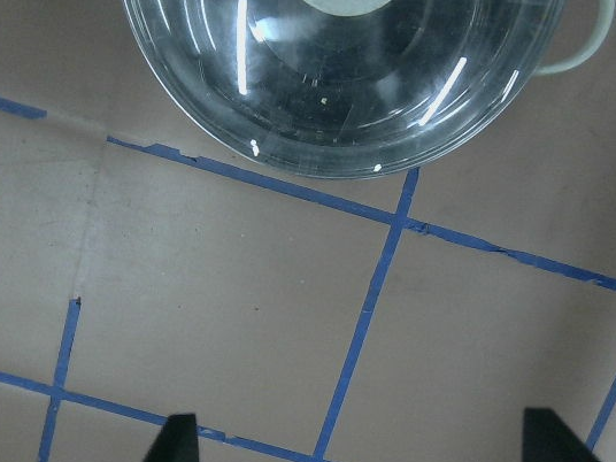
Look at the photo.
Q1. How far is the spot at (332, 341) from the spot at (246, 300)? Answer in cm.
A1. 8.4 cm

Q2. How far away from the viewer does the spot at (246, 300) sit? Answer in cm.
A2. 46.7 cm

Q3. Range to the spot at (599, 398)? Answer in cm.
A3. 48.0 cm

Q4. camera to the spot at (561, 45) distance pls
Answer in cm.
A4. 41.6 cm

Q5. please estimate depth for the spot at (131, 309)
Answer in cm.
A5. 47.0 cm

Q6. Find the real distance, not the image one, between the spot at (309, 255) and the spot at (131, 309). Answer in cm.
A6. 16.3 cm

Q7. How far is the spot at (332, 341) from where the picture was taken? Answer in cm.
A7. 47.3 cm

